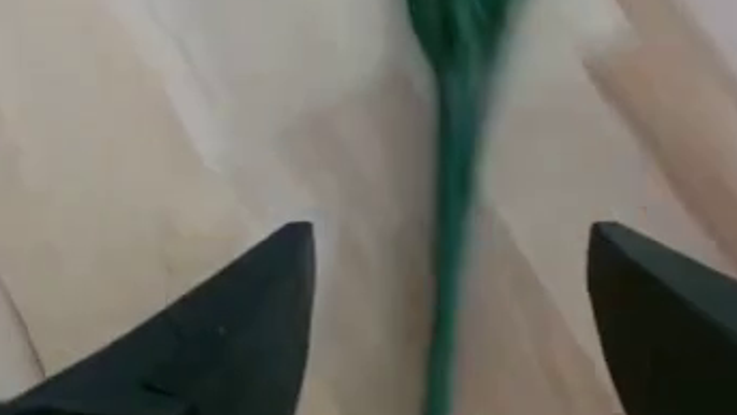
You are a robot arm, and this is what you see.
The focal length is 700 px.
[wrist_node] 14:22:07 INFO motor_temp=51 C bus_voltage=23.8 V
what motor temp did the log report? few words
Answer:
51 C
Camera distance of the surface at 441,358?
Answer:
Maybe 13.1 cm.
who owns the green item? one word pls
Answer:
Unknown
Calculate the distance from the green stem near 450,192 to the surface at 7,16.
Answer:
roughly 9.8 cm
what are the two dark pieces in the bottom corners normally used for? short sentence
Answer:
They're normally used for grasping and picking things up.
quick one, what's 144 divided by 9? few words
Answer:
It's 16
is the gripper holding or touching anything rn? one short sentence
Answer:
It doesn't look like it's holding anything; the jaws are open with a gap on both sides of the long green thing.
